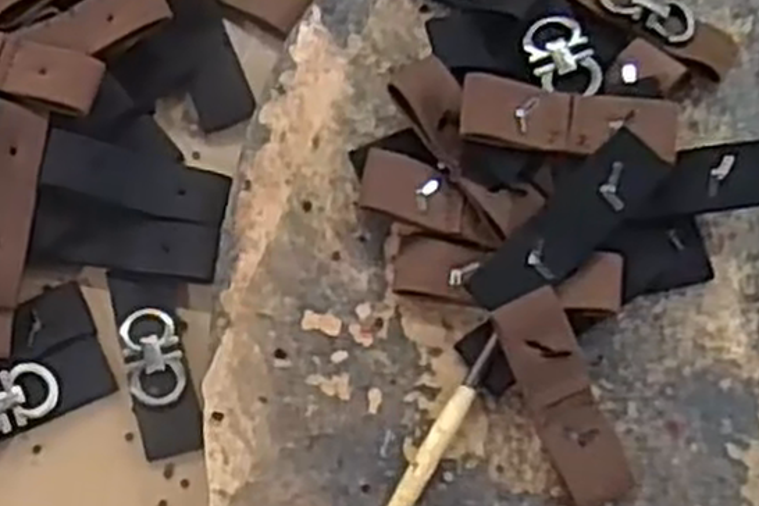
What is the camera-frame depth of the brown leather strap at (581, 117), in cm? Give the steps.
Opposite edges: (460, 106), (676, 137)
Physical span across the line of sight ≈ 6.4 cm
Apparent span = √((676 - 460)² + (137 - 106)²) = 218 px
Focal length ≈ 1050 px
Distance from the camera = focal length × physical span / apparent span = 1050 × 6.4 / 218 = 30.8 cm
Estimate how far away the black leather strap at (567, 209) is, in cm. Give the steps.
Opposite edges: (482, 308), (649, 147)
Physical span across the line of sight ≈ 6.6 cm
Apparent span = √((649 - 482)² + (308 - 147)²) = 232 px
Distance from the camera = focal length × physical span / apparent span = 1050 × 6.6 / 232 = 29.9 cm
